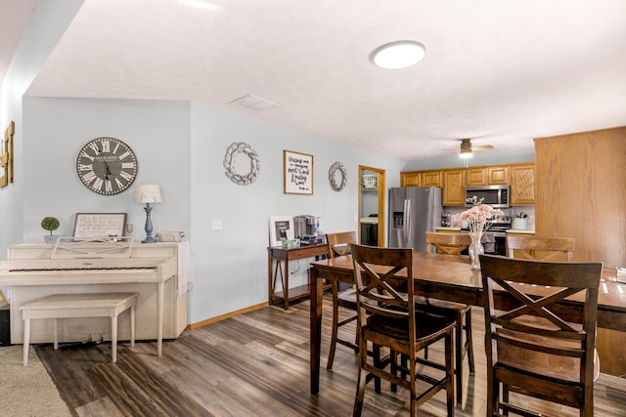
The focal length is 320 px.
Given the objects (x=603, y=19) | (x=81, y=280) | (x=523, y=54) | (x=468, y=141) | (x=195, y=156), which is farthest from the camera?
(x=468, y=141)

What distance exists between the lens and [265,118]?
3.88m

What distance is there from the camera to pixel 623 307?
51.1 inches

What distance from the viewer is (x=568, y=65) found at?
7.79ft

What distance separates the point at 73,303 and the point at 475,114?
4315 mm

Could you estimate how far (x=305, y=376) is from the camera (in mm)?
2352

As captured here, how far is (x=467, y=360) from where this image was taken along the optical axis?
8.59ft

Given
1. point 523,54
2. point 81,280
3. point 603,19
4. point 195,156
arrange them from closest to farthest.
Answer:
1. point 603,19
2. point 523,54
3. point 81,280
4. point 195,156

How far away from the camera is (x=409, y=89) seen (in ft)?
9.39

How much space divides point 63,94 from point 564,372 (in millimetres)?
4257

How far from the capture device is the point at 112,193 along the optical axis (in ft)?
10.5

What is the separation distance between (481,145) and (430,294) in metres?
3.98

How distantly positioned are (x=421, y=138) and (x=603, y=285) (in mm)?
3458

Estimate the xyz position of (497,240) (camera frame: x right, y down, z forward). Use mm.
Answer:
(3174, 556, 5484)

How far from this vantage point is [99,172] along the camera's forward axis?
3188mm

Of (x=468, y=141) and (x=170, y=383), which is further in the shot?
(x=468, y=141)

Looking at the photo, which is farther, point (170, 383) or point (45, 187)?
point (45, 187)

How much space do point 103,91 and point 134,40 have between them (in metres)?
1.21

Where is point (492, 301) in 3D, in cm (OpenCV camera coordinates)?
(83, 43, 148)

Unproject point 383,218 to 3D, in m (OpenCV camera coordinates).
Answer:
(1.41, 0.19, 6.32)

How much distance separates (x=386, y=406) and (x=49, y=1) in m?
3.70

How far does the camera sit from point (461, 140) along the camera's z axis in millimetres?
4863
